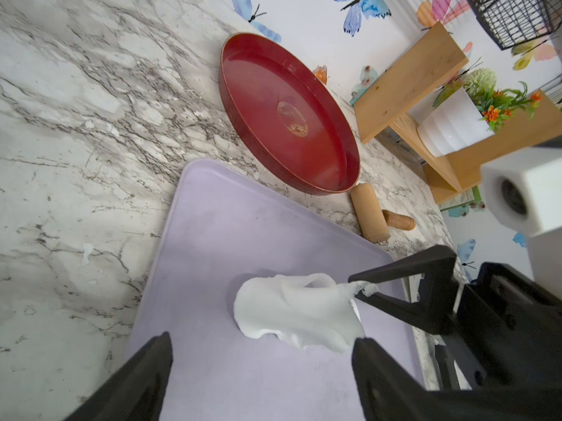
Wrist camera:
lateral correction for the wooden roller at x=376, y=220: right
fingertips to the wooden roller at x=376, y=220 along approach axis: 11.0 in
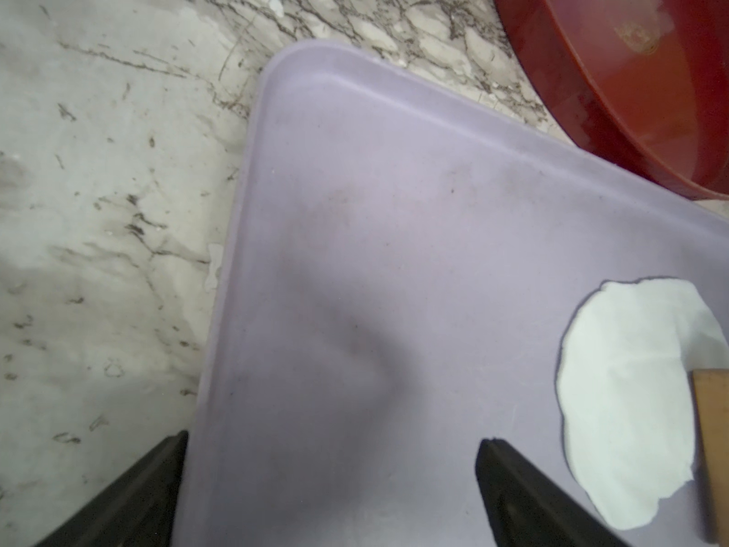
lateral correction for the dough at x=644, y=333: right
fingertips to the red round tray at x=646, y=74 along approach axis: 8.1 in
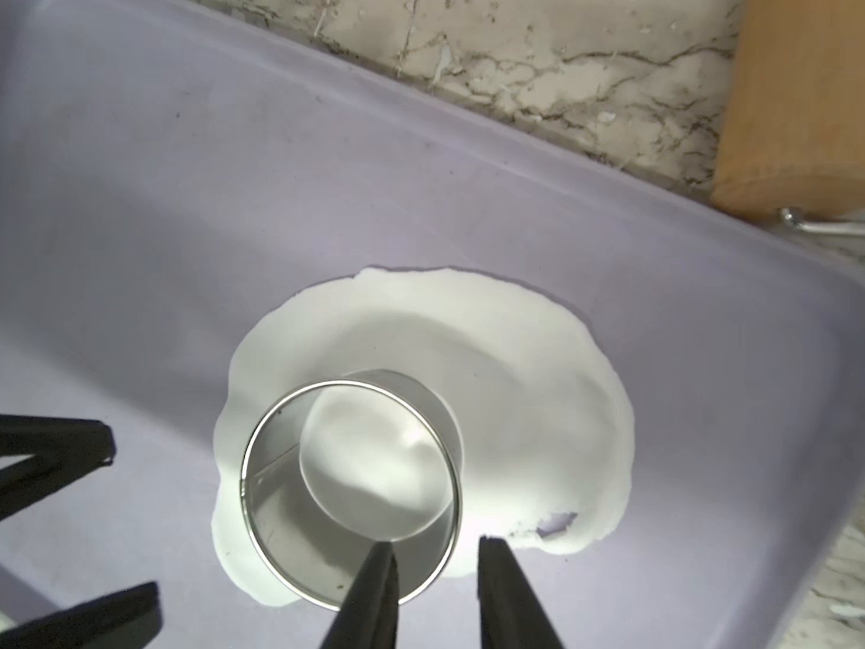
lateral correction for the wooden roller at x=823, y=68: right
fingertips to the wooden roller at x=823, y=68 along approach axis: 2.5 in
